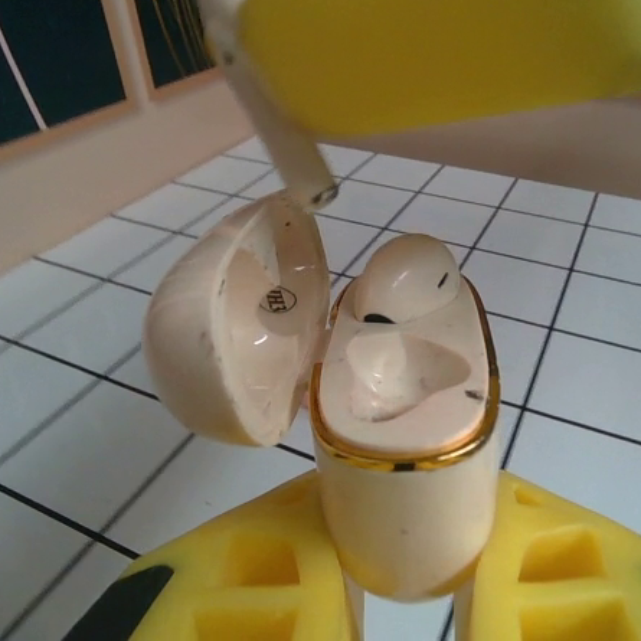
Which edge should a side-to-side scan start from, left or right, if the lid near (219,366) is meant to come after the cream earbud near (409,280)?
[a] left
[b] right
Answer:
b
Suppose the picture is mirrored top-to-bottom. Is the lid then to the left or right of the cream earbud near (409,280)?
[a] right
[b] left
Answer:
b
